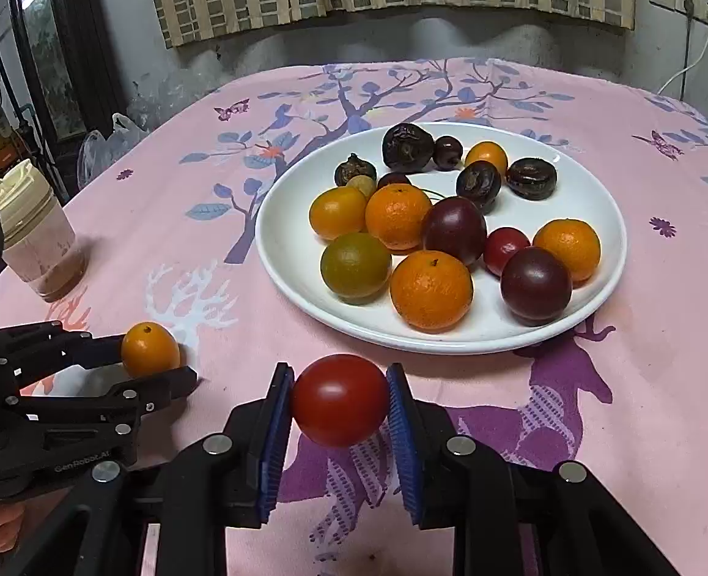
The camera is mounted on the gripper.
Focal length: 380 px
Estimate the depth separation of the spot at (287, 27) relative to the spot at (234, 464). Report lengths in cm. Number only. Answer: 86.5
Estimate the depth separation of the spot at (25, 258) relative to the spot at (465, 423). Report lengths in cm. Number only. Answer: 7.1
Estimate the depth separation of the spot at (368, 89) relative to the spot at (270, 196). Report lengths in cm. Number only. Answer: 21.8
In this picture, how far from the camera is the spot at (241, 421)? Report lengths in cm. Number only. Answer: 8.8
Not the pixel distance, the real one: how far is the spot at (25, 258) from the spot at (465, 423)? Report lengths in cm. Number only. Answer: 36.3
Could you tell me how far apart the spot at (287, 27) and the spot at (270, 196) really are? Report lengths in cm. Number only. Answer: 99.5
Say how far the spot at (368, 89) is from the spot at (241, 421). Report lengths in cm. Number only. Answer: 51.3
